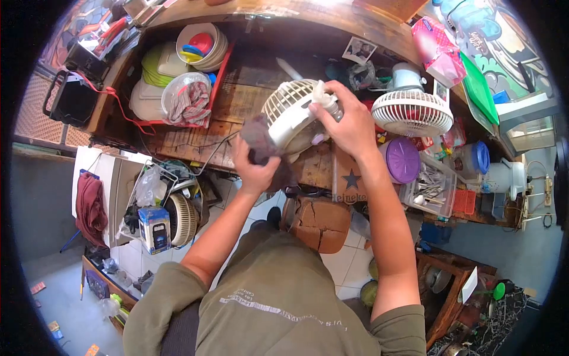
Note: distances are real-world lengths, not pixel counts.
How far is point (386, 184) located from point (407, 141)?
32.9cm

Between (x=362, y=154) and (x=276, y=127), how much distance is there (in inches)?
6.56

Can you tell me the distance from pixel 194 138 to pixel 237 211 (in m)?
0.346

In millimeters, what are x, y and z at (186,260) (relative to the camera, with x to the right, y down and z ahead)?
(-221, 166, 324)

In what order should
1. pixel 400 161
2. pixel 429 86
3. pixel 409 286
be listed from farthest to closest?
1. pixel 400 161
2. pixel 429 86
3. pixel 409 286

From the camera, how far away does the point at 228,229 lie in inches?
14.14

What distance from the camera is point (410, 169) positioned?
47.9 centimetres

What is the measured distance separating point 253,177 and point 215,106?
367mm

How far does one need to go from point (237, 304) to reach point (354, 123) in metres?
0.325

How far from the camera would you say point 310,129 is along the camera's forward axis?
0.405 meters

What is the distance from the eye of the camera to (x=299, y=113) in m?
0.308

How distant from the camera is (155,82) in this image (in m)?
0.390

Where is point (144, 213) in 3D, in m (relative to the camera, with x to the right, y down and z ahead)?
(-0.577, 0.118, 0.552)

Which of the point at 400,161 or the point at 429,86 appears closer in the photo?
the point at 429,86

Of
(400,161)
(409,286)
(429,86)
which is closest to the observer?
(409,286)

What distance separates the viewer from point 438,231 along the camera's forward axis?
50.59 inches

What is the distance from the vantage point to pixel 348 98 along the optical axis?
274mm

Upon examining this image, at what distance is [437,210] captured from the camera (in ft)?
1.927

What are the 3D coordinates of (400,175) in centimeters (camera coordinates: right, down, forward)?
(33.4, -2.4, 47.4)

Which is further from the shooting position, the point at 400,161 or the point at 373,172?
the point at 400,161

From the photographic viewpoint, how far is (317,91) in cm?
27.0

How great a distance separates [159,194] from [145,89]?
1.445 feet

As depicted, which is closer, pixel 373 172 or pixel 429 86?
pixel 373 172
